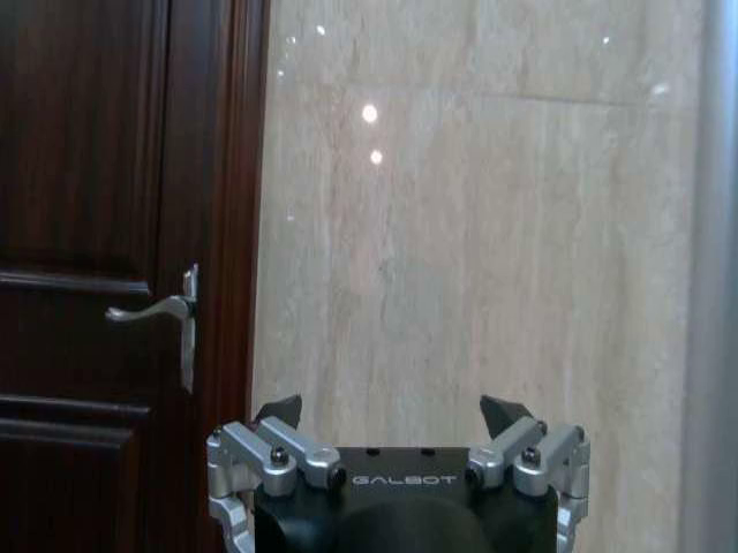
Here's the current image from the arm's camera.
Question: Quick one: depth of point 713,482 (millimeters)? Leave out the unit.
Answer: 386

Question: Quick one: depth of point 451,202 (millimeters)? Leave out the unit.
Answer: 429

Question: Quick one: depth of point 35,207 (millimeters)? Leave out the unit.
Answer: 549

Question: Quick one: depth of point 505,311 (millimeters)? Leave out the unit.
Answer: 426

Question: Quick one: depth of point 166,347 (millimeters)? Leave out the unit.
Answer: 536

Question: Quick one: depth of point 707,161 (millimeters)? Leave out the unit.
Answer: 406

